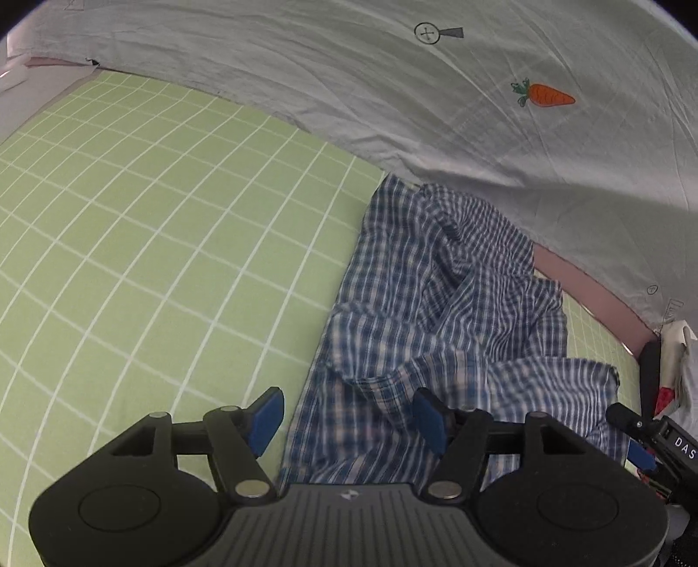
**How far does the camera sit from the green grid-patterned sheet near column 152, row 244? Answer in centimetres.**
20.8 centimetres

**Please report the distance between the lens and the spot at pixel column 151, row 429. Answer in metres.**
0.078 metres

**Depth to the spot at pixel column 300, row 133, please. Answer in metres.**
0.351 metres

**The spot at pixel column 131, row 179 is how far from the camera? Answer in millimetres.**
225 millimetres

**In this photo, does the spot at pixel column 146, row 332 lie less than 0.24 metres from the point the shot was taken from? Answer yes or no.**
yes

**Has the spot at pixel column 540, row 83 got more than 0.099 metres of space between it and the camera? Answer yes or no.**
yes

